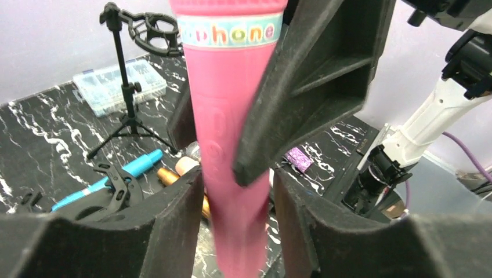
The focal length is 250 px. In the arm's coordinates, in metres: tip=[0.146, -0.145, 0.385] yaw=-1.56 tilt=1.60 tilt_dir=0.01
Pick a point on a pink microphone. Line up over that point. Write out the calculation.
Pink microphone: at (230, 28)
Going straight down, the gripper lands at: (237, 171)
Error right in the picture ≈ -0.019 m
Error up in the picture ≈ -0.008 m, after correcting for the viewing angle (in raw pixels, the point is above the landing spot)
Picture right, in the arm's axes = (cos(yaw), sin(yaw)) = (cos(-1.56), sin(-1.56)) = (0.011, -1.000)
Picture up, in the arm's axes = (-sin(yaw), cos(yaw)) = (1.000, 0.011)
Move = error right * picture right + error up * picture up = -0.019 * (0.011, -1.000) + (-0.008) * (1.000, 0.011) = (-0.008, 0.019) m
New position = tip + move = (0.146, -0.145) + (-0.008, 0.019) = (0.138, -0.126) m
Length of the move = sqrt((-0.008)^2 + 0.019^2) = 0.021 m
Lined up before the move (within 0.02 m)? 0.021 >= 0.02, so no
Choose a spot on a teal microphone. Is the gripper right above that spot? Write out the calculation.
Teal microphone: at (137, 167)
Going straight down, the gripper lands at: (237, 171)
Error right in the picture ≈ -0.148 m
Error up in the picture ≈ 0.223 m
Picture right, in the arm's axes = (cos(yaw), sin(yaw)) = (cos(-1.56), sin(-1.56)) = (0.011, -1.000)
Picture up, in the arm's axes = (-sin(yaw), cos(yaw)) = (1.000, 0.011)
Move = error right * picture right + error up * picture up = -0.148 * (0.011, -1.000) + 0.223 * (1.000, 0.011) = (0.221, 0.150) m
New position = tip + move = (0.146, -0.145) + (0.221, 0.150) = (0.367, 0.005) m
Length of the move = sqrt(0.221^2 + 0.150^2) = 0.267 m
Lined up (within 0.02 m)? 0.267 >= 0.02, so no
